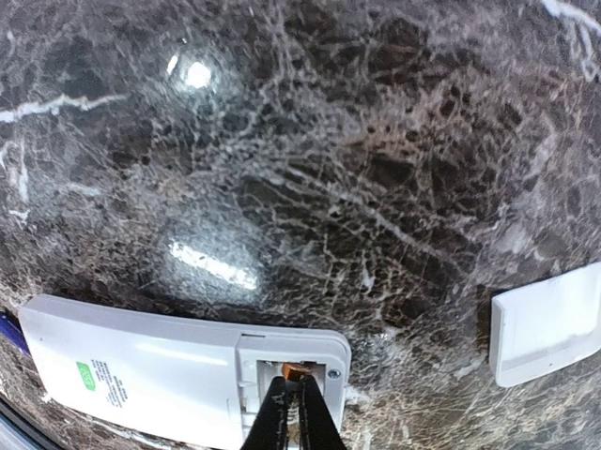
How far above or below the gripper's pointing line is the green sticker at pixel (84, 370) in the wrist camera image?
Answer:
0.7 cm down.
Report the depth value at the green sticker at pixel (84, 370).
Answer:
10.0 cm.
Left of the end effector or right of it, where's the green sticker at pixel (84, 370)?
Answer:
Left.
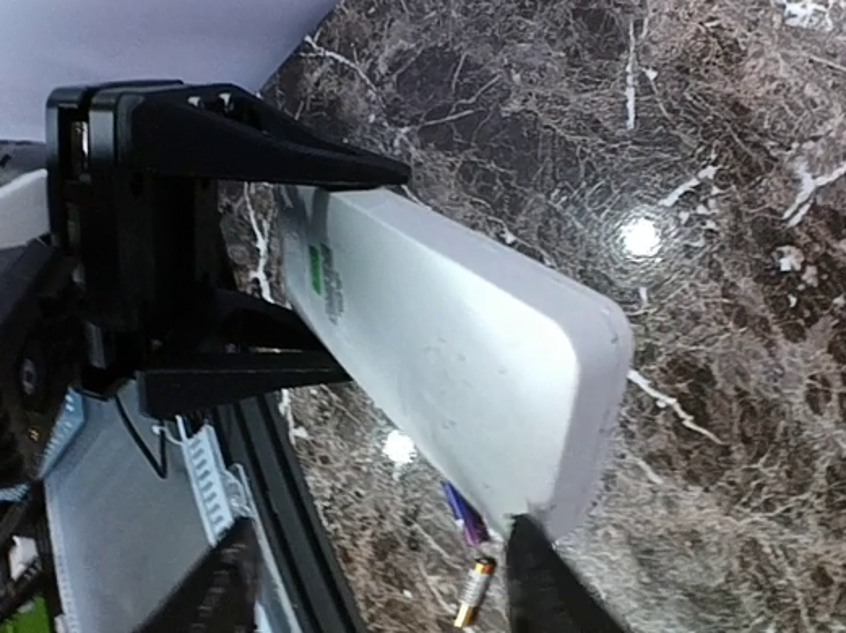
How far above or below the gripper's pointing line is the battery at pixel (476, 591) in the wrist camera image?
Answer:
19.5 cm down.
Report the depth value at the battery at pixel (476, 591).
Answer:
27.0 cm.
Left of the end effector or right of it, where's the battery at pixel (476, 591)?
Answer:
Right.
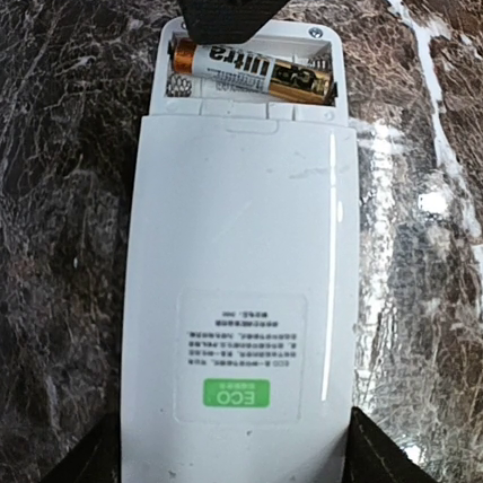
How far above or below the gripper's pointing line is the green sticker at pixel (224, 393) in the wrist camera image?
Answer:
2.0 cm up.
Report the depth value at the battery at pixel (293, 82).
Answer:
9.6 cm.
Left of the end effector or right of it, where's the battery at pixel (293, 82)?
Answer:
Right.
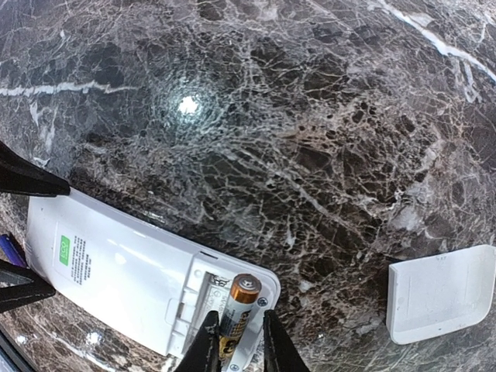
How far above or below the gripper's pointing line is the battery at pixel (246, 287) in the wrist camera image?
Answer:
2.2 cm up.
Report the depth value at the battery at pixel (246, 287).
Answer:
8.3 cm.
Left of the end effector or right of it, where's the green sticker at pixel (64, 242)?
Answer:
Left.
